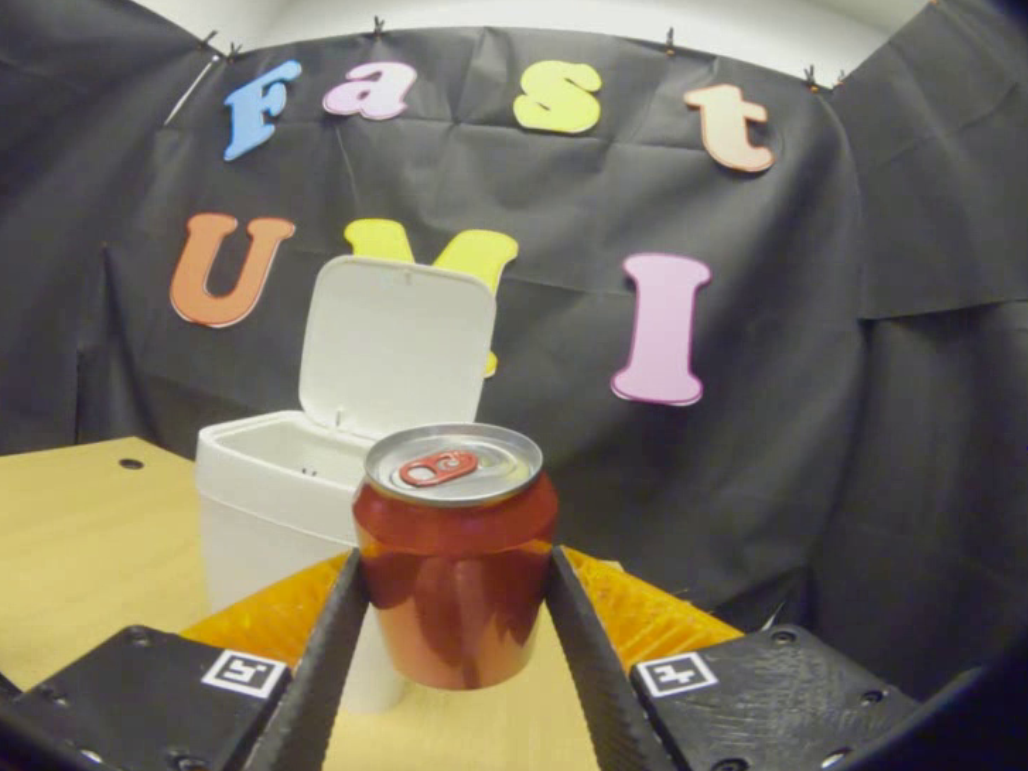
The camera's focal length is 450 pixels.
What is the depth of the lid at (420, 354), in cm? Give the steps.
True span ≈ 19.8 cm
Edge pixels: (305, 336), (486, 365)
Span in the image = √((486 − 305)² + (365 − 336)²) = 183 px
Distance = focal length × true span ÷ span in the image = 450 × 19.8 ÷ 183 = 48.7 cm
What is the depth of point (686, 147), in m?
0.768
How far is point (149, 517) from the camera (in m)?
0.578
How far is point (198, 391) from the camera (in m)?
0.889
